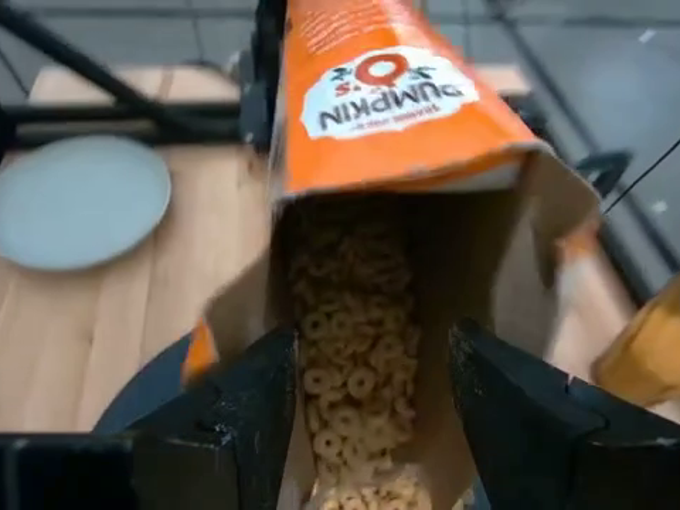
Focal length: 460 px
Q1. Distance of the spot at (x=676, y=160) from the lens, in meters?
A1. Close to 2.086m.

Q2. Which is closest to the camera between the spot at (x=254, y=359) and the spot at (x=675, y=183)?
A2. Closer: the spot at (x=254, y=359)

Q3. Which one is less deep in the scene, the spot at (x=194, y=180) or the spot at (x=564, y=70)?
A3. Closer: the spot at (x=194, y=180)

